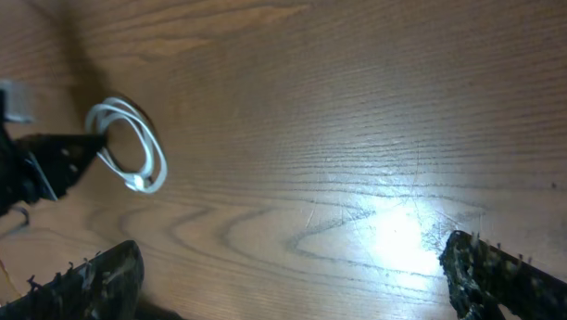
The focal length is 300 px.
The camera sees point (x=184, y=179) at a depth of 36.9 centimeters.
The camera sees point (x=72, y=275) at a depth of 7.1 centimeters.
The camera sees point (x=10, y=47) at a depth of 44.4 centimeters.
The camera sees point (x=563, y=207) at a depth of 20.7 centimeters.
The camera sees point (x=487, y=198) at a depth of 22.7 centimeters.
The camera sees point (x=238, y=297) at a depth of 39.9 centimeters.
